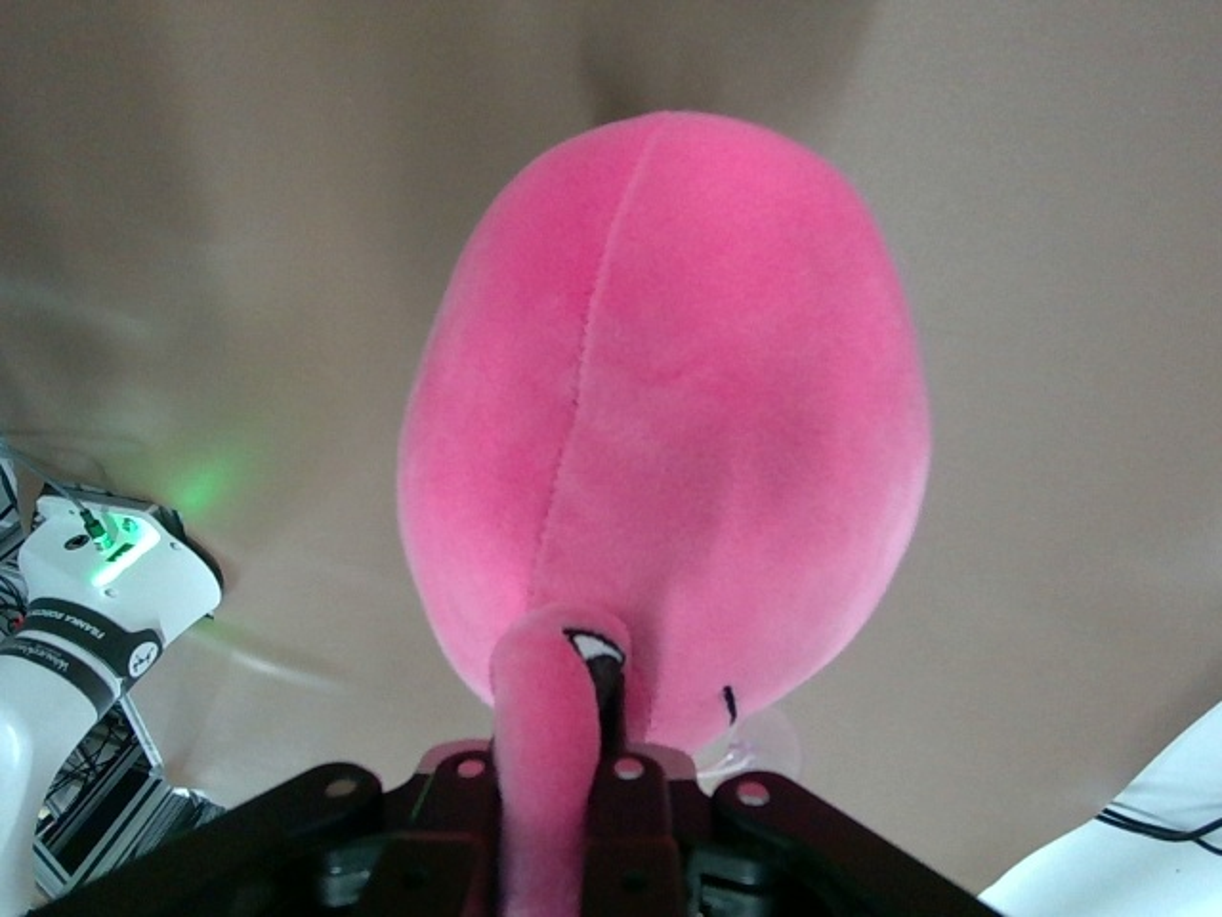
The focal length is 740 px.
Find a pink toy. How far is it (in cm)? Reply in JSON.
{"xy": [663, 463], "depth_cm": 19.2}
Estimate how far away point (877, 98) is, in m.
0.368
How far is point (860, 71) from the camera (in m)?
0.363
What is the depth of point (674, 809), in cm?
11.7
